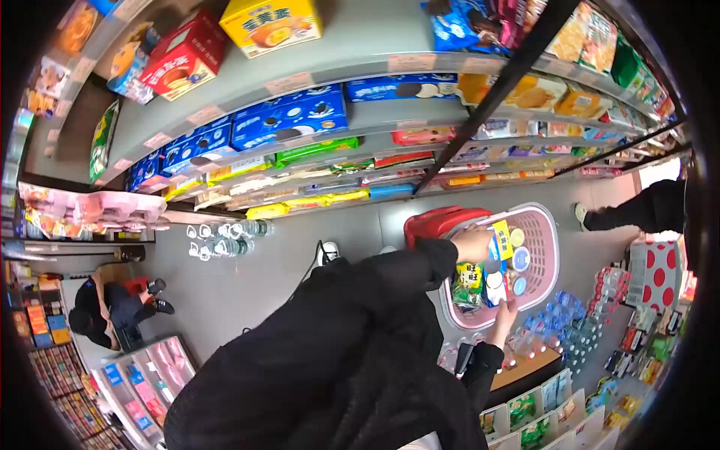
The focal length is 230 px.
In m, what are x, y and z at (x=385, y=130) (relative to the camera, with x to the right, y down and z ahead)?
(0.063, -0.166, 0.404)

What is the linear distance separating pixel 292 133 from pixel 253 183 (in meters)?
0.420

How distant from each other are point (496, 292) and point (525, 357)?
3.167 feet

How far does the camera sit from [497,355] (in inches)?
13.44

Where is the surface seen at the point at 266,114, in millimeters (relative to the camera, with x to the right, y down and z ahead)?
(-153, -188, 361)

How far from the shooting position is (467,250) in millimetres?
370

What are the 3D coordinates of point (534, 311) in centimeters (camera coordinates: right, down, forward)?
(127.7, 64.4, 113.1)

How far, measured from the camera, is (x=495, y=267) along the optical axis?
0.494 m

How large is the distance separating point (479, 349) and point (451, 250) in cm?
25.9

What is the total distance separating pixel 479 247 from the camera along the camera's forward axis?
374mm

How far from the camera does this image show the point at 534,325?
1.050 m

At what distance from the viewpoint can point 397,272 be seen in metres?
0.310

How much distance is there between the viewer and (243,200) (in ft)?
3.142

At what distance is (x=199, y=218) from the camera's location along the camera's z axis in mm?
1118

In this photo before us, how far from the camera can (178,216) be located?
3.641 ft

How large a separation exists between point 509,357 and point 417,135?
4.374 feet

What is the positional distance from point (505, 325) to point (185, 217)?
1.548 meters
